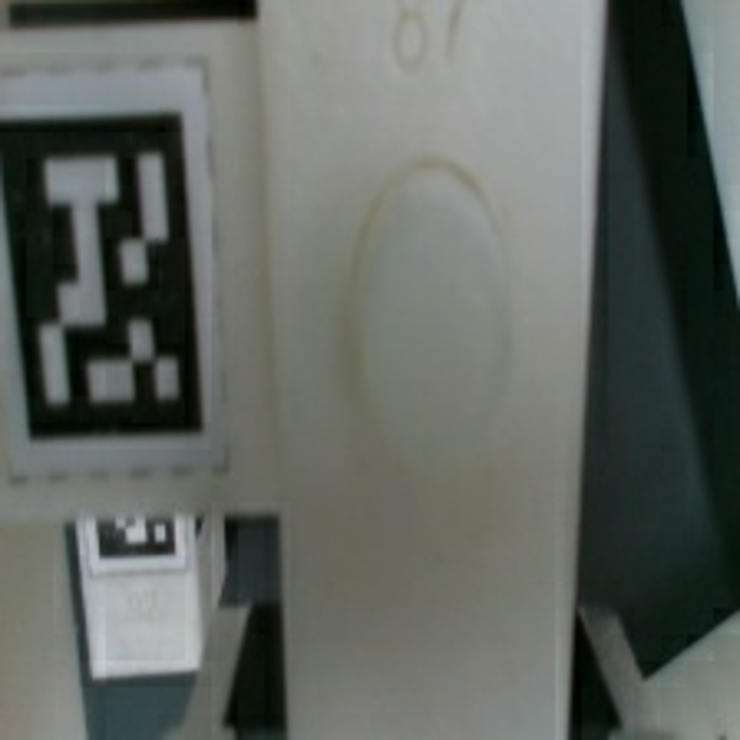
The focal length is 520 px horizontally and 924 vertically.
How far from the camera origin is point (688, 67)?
0.150 m

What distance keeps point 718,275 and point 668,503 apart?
4.4 cm

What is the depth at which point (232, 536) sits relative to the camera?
157 millimetres

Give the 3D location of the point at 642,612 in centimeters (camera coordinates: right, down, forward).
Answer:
(9.1, 4.8, 17.9)

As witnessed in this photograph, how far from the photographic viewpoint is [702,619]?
0.179m

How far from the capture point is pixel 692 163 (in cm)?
15.5

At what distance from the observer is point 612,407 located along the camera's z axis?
6.60 inches

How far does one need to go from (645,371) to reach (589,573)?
1.66 inches

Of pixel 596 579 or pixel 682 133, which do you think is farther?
pixel 596 579

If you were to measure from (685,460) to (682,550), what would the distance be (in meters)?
0.018

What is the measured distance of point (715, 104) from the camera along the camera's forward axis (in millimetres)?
145

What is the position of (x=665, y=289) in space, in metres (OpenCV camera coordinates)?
(0.090, -0.013, 0.162)

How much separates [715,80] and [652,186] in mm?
22

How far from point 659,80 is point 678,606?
0.099m

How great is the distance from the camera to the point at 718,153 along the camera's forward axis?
0.148 meters

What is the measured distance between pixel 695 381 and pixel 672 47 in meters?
0.059

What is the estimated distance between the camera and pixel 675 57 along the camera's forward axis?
15.0cm

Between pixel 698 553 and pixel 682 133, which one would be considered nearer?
pixel 682 133

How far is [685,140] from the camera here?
15.4 centimetres

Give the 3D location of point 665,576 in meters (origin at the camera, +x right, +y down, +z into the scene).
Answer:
(0.098, 0.040, 0.177)
